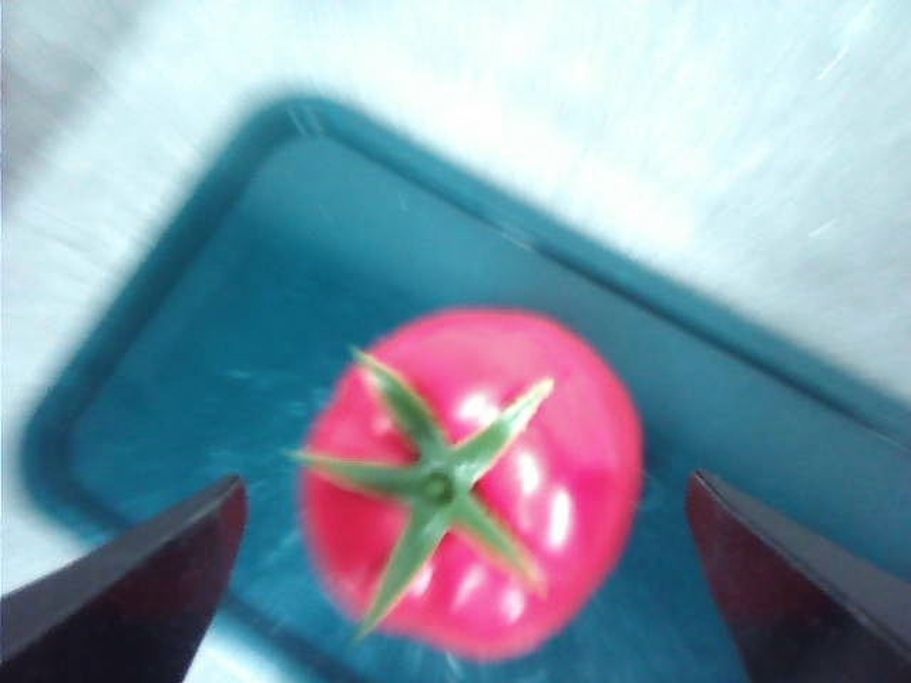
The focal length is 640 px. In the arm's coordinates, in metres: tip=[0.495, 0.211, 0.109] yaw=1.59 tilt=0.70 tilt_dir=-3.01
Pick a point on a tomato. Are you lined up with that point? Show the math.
Tomato: at (470, 483)
Spot straight below the gripper: (471, 493)
Gap right in the picture: about 0.000 m
Gap up in the picture: about 0.002 m
Picture right, in the arm's axes = (cos(yaw), sin(yaw)) = (cos(1.59), sin(1.59)) = (-0.019, 1.000)
Picture up, in the arm's axes = (-sin(yaw), cos(yaw)) = (-1.000, -0.019)
Move = gap right * picture right + gap up * picture up = 0.000 * (-0.019, 1.000) + 0.002 * (-1.000, -0.019) = (-0.002, 0.000) m
Goal = tip + move = (0.495, 0.211) + (-0.002, 0.000) = (0.493, 0.211) m
Length of the move = sqrt((-0.002)^2 + 0.000^2) = 0.002 m
Lined up (within 0.02 m)? 0.002 < 0.02, so yes
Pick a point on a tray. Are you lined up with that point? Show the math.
Tray: at (215, 327)
Spot straight below the gripper: (471, 493)
Gap right in the picture: about -0.085 m
Gap up in the picture: about 0.056 m
Picture right, in the arm's axes = (cos(yaw), sin(yaw)) = (cos(1.59), sin(1.59)) = (-0.019, 1.000)
Picture up, in the arm's axes = (-sin(yaw), cos(yaw)) = (-1.000, -0.019)
Move = gap right * picture right + gap up * picture up = -0.085 * (-0.019, 1.000) + 0.056 * (-1.000, -0.019) = (-0.054, -0.086) m
Goal = tip + move = (0.495, 0.211) + (-0.054, -0.086) = (0.441, 0.125) m
Length of the move = sqrt((-0.054)^2 + (-0.086)^2) = 0.102 m
Lined up (within 0.02 m)? 0.102 >= 0.02, so no
